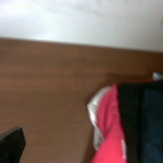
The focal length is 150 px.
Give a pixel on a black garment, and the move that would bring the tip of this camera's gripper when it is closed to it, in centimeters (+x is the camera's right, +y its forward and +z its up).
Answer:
(131, 112), offset (12.2, 27.8, -4.7)

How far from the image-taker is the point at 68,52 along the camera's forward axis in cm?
43.8

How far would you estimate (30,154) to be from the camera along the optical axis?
0.324 metres

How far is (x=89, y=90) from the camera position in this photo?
0.408 m

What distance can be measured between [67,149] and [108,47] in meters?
0.326

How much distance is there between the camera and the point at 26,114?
13.87 inches

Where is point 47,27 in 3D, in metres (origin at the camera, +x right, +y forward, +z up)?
(-0.086, 0.384, 0.139)

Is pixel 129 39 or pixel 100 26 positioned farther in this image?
pixel 129 39

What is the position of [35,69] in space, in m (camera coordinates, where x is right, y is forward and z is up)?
(-0.121, 0.396, 0.032)

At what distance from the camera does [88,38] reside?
0.434m

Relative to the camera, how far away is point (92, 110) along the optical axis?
0.375 meters

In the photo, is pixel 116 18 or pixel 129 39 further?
pixel 129 39

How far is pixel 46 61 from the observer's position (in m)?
0.412

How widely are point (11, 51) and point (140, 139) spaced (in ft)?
1.308

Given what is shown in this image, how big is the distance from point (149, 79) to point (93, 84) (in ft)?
0.576

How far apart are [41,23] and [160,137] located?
1.342 ft

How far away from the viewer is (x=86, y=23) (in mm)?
379

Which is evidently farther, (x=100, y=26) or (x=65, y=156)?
(x=100, y=26)
